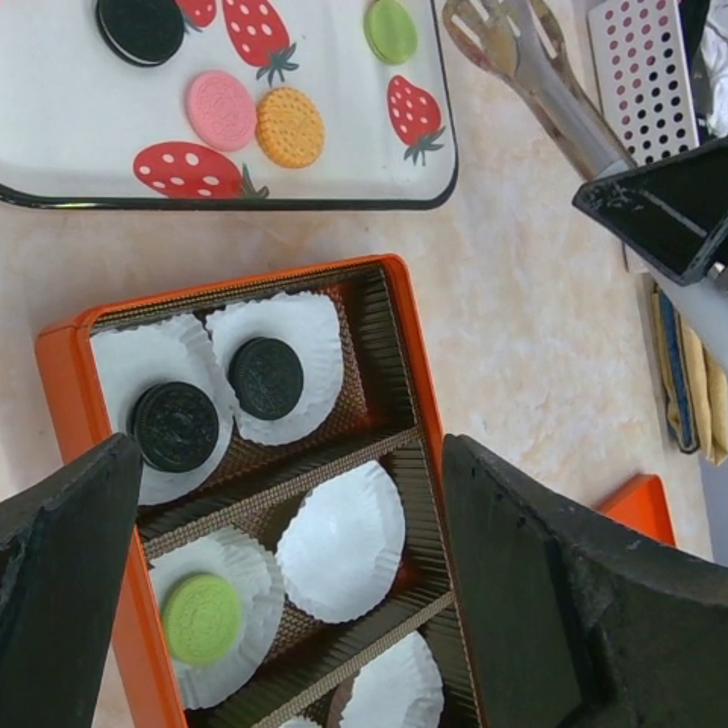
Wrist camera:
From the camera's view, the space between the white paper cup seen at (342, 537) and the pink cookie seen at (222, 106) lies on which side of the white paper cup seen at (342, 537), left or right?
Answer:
Left.
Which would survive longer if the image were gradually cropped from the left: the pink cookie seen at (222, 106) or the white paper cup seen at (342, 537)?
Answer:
The white paper cup.
